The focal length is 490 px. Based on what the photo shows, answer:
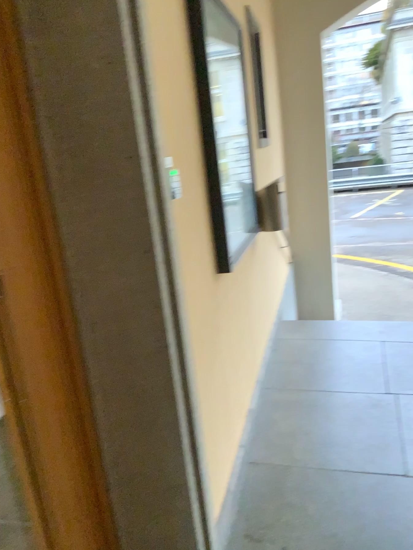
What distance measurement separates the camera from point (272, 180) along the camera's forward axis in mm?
2971

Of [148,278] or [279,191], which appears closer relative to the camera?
[148,278]

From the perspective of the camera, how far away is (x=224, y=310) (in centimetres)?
200

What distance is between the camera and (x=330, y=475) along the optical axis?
6.70 feet

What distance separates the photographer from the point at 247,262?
8.29 feet

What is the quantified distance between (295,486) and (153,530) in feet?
2.50

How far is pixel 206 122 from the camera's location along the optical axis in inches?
71.5

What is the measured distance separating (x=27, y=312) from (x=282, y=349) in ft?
7.95

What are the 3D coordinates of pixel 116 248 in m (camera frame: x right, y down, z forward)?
(-0.23, -0.07, 1.24)

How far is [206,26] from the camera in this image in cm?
185

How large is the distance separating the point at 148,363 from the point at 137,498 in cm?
43

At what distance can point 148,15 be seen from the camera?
115cm

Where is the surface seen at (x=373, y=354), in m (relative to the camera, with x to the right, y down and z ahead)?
(1.07, 0.50, 3.12)

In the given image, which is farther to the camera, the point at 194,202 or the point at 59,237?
the point at 194,202

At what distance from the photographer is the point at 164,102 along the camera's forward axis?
133 centimetres

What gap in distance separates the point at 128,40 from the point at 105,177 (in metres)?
0.31

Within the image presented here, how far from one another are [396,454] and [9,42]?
209cm

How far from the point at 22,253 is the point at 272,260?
2.36 m

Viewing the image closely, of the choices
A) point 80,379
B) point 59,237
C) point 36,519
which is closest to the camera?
point 59,237

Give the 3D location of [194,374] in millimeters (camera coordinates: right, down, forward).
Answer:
(-34, 285, 1394)

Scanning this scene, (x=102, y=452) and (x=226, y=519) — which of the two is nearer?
(x=102, y=452)

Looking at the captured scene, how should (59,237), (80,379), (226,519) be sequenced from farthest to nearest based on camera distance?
(226,519)
(80,379)
(59,237)

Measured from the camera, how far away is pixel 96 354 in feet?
4.32
